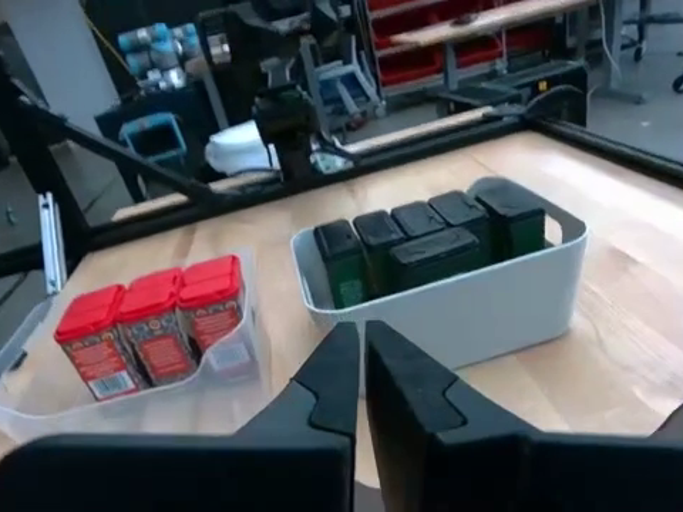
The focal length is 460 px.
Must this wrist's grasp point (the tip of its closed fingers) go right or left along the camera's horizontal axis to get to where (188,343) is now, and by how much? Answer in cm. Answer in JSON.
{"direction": "left", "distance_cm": 12.2}

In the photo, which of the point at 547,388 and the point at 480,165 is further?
the point at 480,165

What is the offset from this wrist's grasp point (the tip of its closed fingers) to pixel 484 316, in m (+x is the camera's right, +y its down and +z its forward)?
(0.087, 0.020, 0.193)

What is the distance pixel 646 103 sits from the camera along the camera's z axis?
3330 millimetres

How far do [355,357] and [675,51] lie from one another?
17.082 feet

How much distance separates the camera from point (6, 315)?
2649 millimetres

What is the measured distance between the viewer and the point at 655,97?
3.377m

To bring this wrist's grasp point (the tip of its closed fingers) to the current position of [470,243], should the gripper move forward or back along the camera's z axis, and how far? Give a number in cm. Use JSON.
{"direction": "forward", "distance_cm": 20.6}

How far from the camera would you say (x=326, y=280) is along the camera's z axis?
0.383 meters

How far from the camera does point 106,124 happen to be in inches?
108.04

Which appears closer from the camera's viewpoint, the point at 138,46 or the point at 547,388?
the point at 547,388

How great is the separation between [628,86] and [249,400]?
433.8 centimetres

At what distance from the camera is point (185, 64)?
282.1 cm

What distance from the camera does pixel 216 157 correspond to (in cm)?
236.4

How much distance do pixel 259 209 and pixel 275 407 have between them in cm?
65.9

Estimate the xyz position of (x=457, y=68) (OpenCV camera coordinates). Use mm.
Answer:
(972, -1577, 3955)

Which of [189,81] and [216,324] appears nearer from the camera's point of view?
[216,324]

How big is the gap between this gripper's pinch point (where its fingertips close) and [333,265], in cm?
24.2

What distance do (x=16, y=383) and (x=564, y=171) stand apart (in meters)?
0.655

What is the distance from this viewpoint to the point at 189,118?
9.021 feet

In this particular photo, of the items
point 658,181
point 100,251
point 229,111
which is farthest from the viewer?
point 229,111

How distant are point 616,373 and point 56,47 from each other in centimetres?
542.3

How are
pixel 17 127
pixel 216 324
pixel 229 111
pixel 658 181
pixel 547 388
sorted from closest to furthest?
1. pixel 547 388
2. pixel 216 324
3. pixel 658 181
4. pixel 17 127
5. pixel 229 111

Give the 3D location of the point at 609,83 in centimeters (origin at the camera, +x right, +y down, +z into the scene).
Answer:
(209.7, -135.5, 372.7)

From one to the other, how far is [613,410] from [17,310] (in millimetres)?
3201

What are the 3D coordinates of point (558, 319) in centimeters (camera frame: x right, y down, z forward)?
(14.6, 4.3, 32.0)

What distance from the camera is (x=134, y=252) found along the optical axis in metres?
0.667
